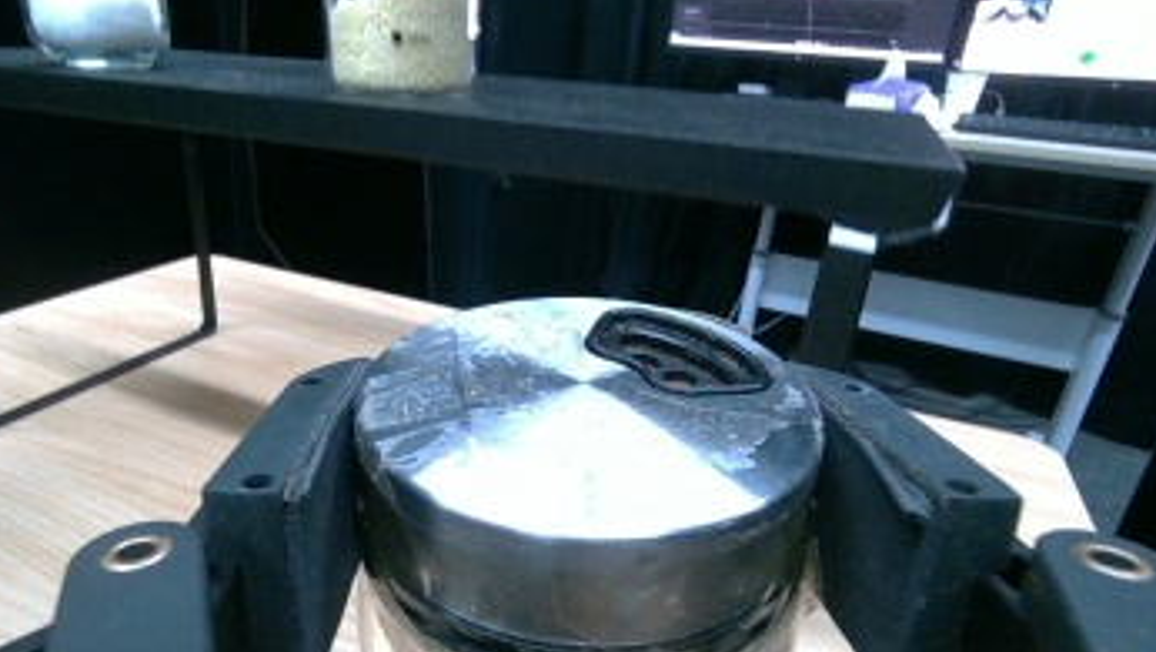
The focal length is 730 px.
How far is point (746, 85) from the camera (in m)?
1.79
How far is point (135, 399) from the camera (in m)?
0.49
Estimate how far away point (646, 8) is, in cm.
201.5
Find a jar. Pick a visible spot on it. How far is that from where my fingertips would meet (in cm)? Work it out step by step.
Where the fingertips would meet: at (567, 403), depth ≈ 11.2 cm
Jar: at (399, 1), depth ≈ 24.8 cm
Ahead = object depth - fingertip depth = 24.8 - 11.2 = 13.6 cm
Right of the fingertips ≈ -4.7 cm
Down from the fingertips ≈ -13.0 cm
Distance = sqrt(ahead^2 + right^2 + down^2) = sqrt(13.6^2 + (-4.7)^2 + (-13.0)^2) = 19.4 cm
